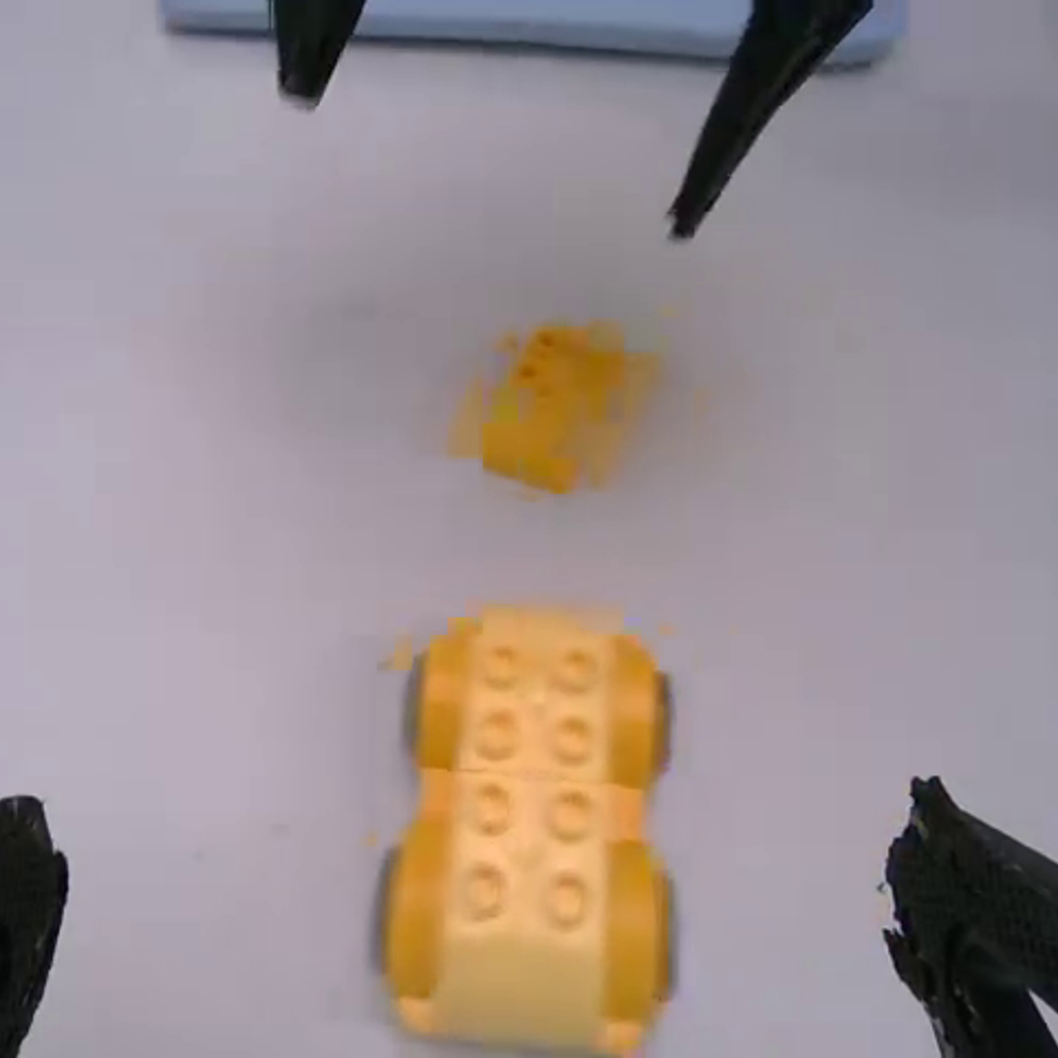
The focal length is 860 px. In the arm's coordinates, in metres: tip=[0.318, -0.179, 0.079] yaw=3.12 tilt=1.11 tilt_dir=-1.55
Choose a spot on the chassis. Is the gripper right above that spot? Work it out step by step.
Chassis: pixel (534, 849)
Going straight down, the gripper lands at: (515, 987)
Gap right in the picture ≈ 0.005 m
Gap up in the picture ≈ 0.023 m
Picture right, in the arm's axes = (cos(yaw), sin(yaw)) = (cos(3.12), sin(3.12)) = (-1.000, 0.022)
Picture up, in the arm's axes = (-sin(yaw), cos(yaw)) = (-0.022, -1.000)
Move = gap right × picture right + gap up × picture up = 0.005 × (-1.000, 0.022) + 0.023 × (-0.022, -1.000) = (-0.006, -0.023) m
New position = tip + move = (0.318, -0.179) + (-0.006, -0.023) = (0.312, -0.202) m
Length of the move = √((-0.006)² + (-0.023)²) = 0.024 m
Lined up (within 0.02 m)? 0.024 ≥ 0.02, so no
